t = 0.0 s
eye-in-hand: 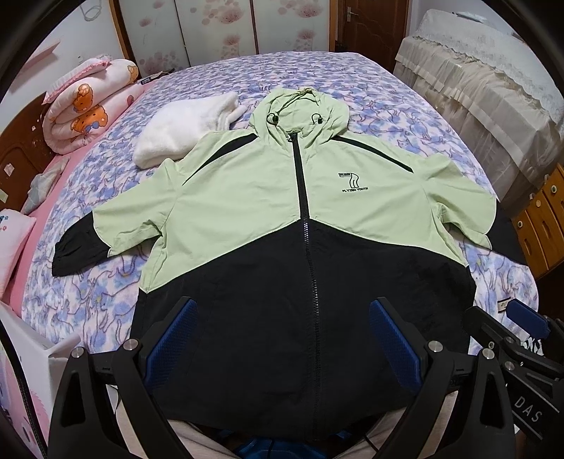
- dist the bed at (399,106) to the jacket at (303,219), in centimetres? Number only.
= 59.9
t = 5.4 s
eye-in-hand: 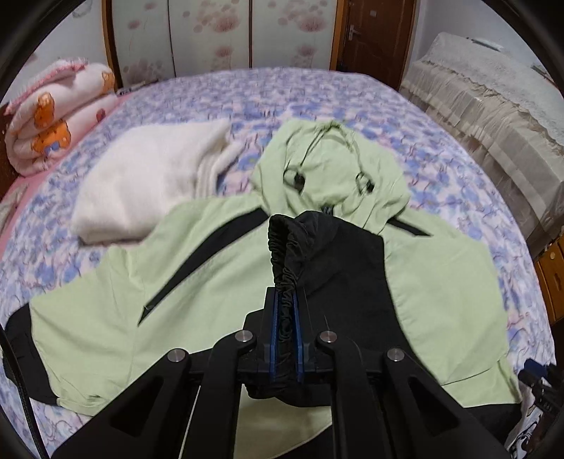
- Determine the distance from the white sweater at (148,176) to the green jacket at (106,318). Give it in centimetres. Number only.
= 21.2
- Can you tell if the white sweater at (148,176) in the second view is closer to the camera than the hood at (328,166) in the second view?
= yes
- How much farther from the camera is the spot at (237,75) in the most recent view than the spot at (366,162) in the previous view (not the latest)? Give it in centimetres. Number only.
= 48.0
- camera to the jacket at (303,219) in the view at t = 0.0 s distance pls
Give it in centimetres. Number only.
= 35.8
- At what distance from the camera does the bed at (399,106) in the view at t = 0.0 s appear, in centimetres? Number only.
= 56.1
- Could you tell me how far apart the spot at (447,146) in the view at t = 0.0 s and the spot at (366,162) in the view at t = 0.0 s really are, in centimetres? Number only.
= 32.4
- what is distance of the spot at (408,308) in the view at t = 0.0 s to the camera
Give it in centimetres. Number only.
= 25.6
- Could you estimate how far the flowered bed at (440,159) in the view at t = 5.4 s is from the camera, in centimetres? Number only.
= 42.6
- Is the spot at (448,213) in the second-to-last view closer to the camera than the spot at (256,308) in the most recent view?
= no
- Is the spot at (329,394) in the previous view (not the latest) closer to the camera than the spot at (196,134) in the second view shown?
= yes
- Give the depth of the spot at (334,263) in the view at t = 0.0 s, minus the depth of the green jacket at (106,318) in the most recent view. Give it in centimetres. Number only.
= 12.3
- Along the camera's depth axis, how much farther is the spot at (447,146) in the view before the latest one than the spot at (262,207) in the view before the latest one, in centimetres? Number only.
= 7.6
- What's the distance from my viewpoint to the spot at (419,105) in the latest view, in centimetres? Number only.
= 110.2
